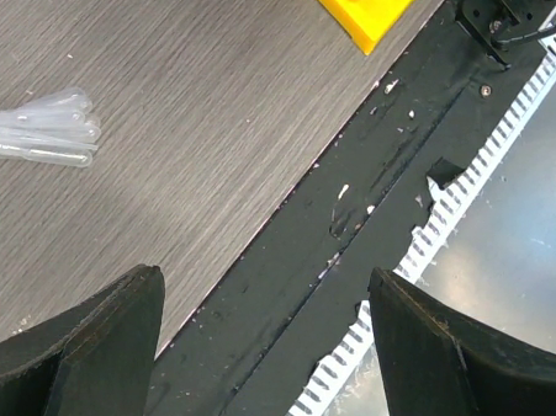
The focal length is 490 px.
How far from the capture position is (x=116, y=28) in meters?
0.322

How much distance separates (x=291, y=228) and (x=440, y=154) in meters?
0.142

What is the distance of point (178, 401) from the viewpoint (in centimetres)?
33.3

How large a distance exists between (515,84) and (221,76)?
0.861 ft

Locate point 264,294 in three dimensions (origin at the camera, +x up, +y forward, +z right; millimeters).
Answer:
(-64, 354, -10)

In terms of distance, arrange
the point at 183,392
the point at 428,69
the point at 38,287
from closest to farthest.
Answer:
the point at 38,287 → the point at 183,392 → the point at 428,69

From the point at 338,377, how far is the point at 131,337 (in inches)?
11.29

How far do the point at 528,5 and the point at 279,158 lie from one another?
265 mm

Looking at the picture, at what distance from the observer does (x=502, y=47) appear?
0.413 metres

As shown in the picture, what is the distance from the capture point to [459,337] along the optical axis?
0.088 m

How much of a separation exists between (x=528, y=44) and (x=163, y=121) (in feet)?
1.068

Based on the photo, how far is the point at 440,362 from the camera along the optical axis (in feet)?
0.287

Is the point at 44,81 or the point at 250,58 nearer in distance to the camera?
the point at 44,81

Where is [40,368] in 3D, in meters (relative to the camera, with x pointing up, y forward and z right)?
(-0.024, 0.071, -0.036)

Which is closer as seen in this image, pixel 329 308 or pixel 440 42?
pixel 329 308

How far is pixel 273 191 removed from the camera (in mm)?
357

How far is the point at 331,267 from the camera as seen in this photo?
370 mm

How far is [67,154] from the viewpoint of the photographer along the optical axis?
291 mm

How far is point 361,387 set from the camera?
1.237 feet

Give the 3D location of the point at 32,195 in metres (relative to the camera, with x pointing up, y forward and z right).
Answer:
(0.008, 0.306, -0.156)

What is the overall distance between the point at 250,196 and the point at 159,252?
0.076 m

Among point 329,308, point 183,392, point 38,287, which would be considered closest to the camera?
point 38,287
